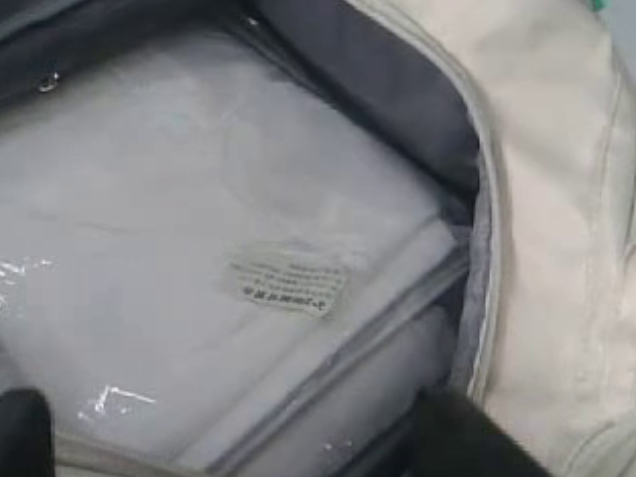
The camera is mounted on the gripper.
[request] Which lies at a shorter distance from the camera: point x=517, y=175 or point x=309, y=25?
[reply] point x=517, y=175
[request] Does the camera see point x=216, y=297 from a shorter distance than point x=283, y=110?
[reply] yes
[request] Work out how far point x=356, y=358 is from the camera's viewpoint.
[reply] 17.8 inches
[request] Which of point x=527, y=199 and point x=409, y=246 is at the front, depth-wise?
[reply] point x=527, y=199
[request] So how far is point x=409, y=246 from point x=527, y=199?
[reply] 3.2 inches
